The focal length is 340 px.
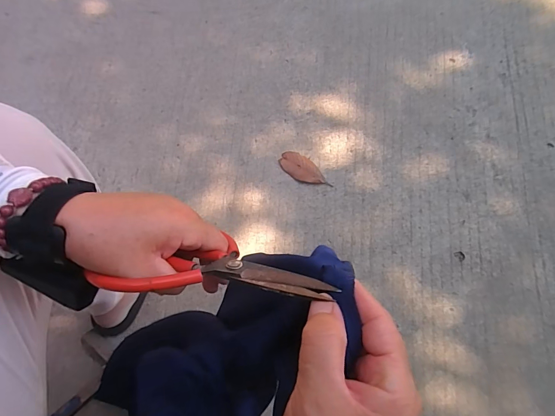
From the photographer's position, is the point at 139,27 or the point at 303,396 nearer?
the point at 303,396

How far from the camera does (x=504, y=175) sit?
2.646 ft

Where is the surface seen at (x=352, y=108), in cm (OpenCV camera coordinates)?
(18.5, -24.7, 85.2)

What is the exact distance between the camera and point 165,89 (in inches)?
34.56

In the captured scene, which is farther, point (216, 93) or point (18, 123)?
point (216, 93)

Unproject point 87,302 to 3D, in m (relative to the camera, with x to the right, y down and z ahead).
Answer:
(-0.151, 0.075, 0.274)

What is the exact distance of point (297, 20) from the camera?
3.069 ft

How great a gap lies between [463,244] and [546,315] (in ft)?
0.706

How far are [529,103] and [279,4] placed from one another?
2.279ft

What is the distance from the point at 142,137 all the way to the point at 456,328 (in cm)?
83.0

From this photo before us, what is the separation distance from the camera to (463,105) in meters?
0.858

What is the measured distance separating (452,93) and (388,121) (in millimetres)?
190

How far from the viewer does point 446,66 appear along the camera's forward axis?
0.885 metres

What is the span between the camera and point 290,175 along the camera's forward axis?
806 millimetres

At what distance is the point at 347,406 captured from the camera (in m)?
0.174

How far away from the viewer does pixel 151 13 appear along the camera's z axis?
951 millimetres

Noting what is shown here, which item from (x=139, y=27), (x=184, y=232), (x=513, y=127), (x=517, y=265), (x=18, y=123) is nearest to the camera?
(x=184, y=232)

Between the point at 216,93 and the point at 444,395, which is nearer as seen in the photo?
the point at 444,395

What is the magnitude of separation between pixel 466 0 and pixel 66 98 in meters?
1.100

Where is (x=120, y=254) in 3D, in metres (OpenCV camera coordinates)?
(-0.106, 0.031, 0.232)

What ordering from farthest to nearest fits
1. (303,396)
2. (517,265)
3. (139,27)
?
(139,27) > (517,265) > (303,396)

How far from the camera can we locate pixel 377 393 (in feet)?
0.586

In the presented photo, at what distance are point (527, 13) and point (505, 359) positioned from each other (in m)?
0.897
